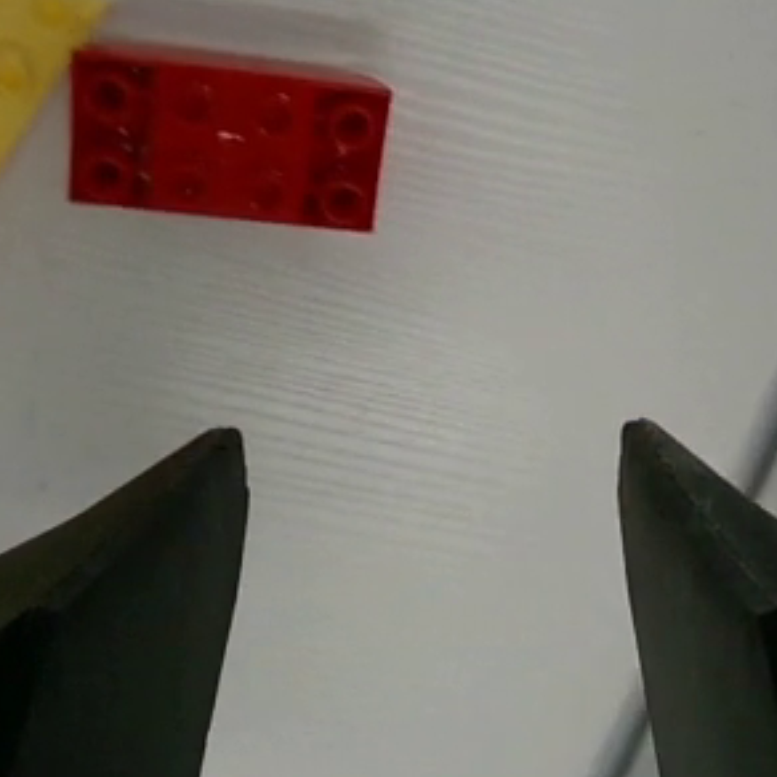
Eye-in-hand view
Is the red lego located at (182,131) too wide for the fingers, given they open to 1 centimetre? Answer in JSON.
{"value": true}
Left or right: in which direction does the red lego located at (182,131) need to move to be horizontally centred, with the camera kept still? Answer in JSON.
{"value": "right"}
